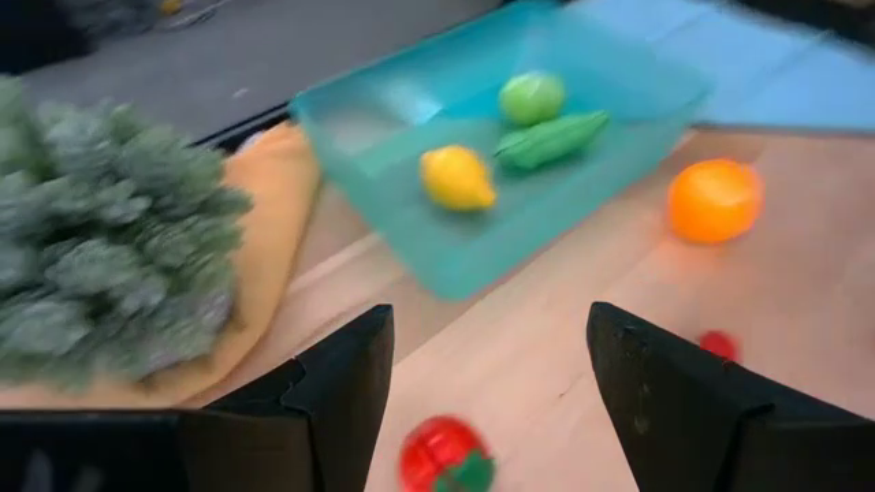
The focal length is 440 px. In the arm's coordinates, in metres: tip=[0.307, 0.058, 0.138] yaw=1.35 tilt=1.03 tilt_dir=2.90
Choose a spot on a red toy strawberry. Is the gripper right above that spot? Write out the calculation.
Red toy strawberry: at (447, 465)
Going straight down, the gripper lands at: (457, 452)
Offset right in the image ≈ -0.005 m
Offset up in the image ≈ -0.006 m
Image right, in the arm's axes = (cos(yaw), sin(yaw)) = (cos(1.35), sin(1.35)) = (0.219, 0.976)
Image up, in the arm's axes = (-sin(yaw), cos(yaw)) = (-0.976, 0.219)
Move = offset right × image right + offset up × image up = -0.005 × (0.219, 0.976) + (-0.006) × (-0.976, 0.219) = (0.005, -0.006) m
Goal = tip + move = (0.307, 0.058) + (0.005, -0.006) = (0.312, 0.052) m
Length of the move = √(0.005² + (-0.006)²) = 0.008 m
Lined up (within 0.02 m)? 0.008 < 0.02, so yes
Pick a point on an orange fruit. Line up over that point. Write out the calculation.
Orange fruit: at (715, 192)
Going straight down, the gripper lands at: (457, 452)
Offset right in the image ≈ 0.172 m
Offset up in the image ≈ 0.156 m
Image right, in the arm's axes = (cos(yaw), sin(yaw)) = (cos(1.35), sin(1.35)) = (0.219, 0.976)
Image up, in the arm's axes = (-sin(yaw), cos(yaw)) = (-0.976, 0.219)
Move = offset right × image right + offset up × image up = 0.172 × (0.219, 0.976) + 0.156 × (-0.976, 0.219) = (-0.115, 0.202) m
Goal = tip + move = (0.307, 0.058) + (-0.115, 0.202) = (0.192, 0.260) m
Length of the move = √((-0.115)² + 0.202²) = 0.232 m
Lined up before moving (within 0.02 m)? 0.232 ≥ 0.02, so no
